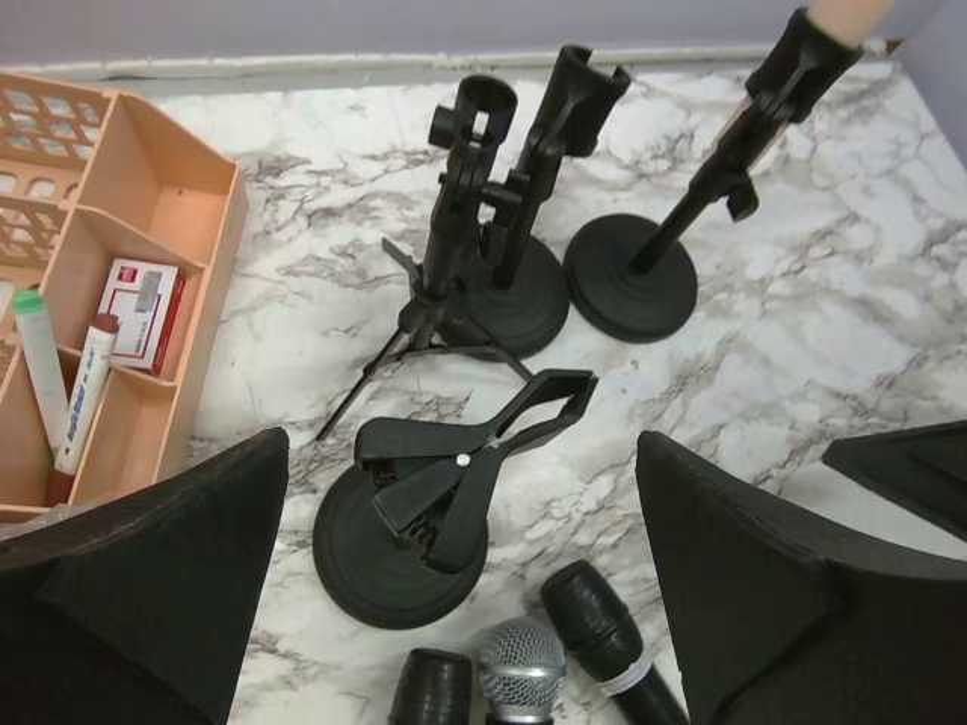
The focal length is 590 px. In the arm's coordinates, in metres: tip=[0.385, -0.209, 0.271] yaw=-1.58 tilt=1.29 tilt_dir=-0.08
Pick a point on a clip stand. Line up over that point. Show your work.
Clip stand: at (401, 521)
Spot straight below the gripper: (445, 471)
Error right in the image ≈ -0.012 m
Error up in the image ≈ -0.015 m
Image right, in the arm's axes = (cos(yaw), sin(yaw)) = (cos(-1.58), sin(-1.58)) = (-0.009, -1.000)
Image up, in the arm's axes = (-sin(yaw), cos(yaw)) = (1.000, -0.009)
Move = error right × image right + error up × image up = -0.012 × (-0.009, -1.000) + (-0.015) × (1.000, -0.009) = (-0.015, 0.012) m
Goal = tip + move = (0.385, -0.209) + (-0.015, 0.012) = (0.370, -0.197) m
Length of the move = √((-0.015)² + 0.012²) = 0.019 m
Lined up to begin with (within 0.02 m)? 0.019 < 0.02, so yes
